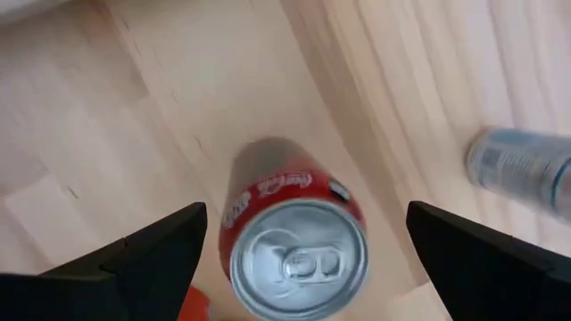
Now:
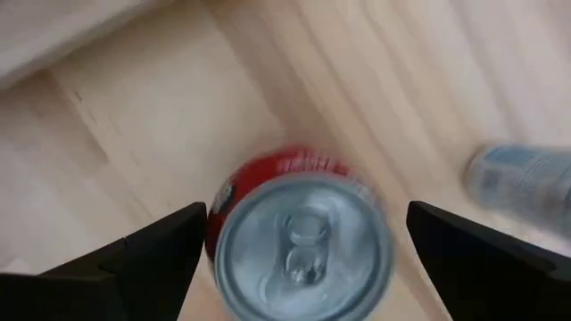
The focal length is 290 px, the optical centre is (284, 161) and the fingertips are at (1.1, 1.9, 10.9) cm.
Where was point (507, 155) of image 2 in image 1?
[506, 138]
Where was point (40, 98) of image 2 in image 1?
[88, 20]
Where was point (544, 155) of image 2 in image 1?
[539, 140]
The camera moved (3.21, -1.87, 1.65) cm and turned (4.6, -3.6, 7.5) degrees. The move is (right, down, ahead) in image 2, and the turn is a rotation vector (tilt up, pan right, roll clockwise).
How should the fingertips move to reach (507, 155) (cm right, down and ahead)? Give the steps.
In image 1: (506, 138)
Lens distortion: small
With the camera's turn undone = (506, 138) rotated by (-4.6, 3.6, -7.5) degrees = (531, 129)
Disparity in y = 129 - 155 = -26 px
Pixels from centre = 129 - 161 = -32 px
Depth = (focal length * move down - pixels from centre * move ahead) / disparity = (290 * (-1.87) - (-32) * 1.65) / (-26) = (-542.3 - (-52.8)) / (-26) = -489.5 / (-26) = 18.8 cm
Right of the camera = (x - centre x) * depth / focal length = (507 - 284) * 18.8 / 290 = 14.5 cm
Down from the camera = (y - centre y) * depth / focal length = (155 - 161) * 18.8 / 290 = -0.4 cm
Offset = (right, down, depth) - fingertips = (14.5, -0.4, 18.8) - (1.1, 1.9, 10.9) = (13.4, -2.3, 7.9) cm
Between the fingers? no
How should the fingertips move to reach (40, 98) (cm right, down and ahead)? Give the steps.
In image 1: (88, 20)
Lens distortion: small
With the camera's turn undone = (88, 20) rotated by (-4.6, 3.6, -7.5) degrees = (105, 76)
Disparity in x = 105 - 40 = 65 px
Pixels from centre = 105 - 284 = -179 px
Depth = (focal length * move right - pixels from centre * move ahead) / disparity = (290 * 3.21 - (-179) * 1.65) / 65 = (930.9 - (-295.35)) / 65 = 1226.25 / 65 = 18.9 cm
Right of the camera ≈ -16.1 cm
Down from the camera ≈ -4.2 cm
Offset = (right, down, depth) - fingertips = (-16.1, -4.2, 18.9) - (1.1, 1.9, 10.9) = (-17.2, -6.1, 8.0) cm
Between the fingers? no
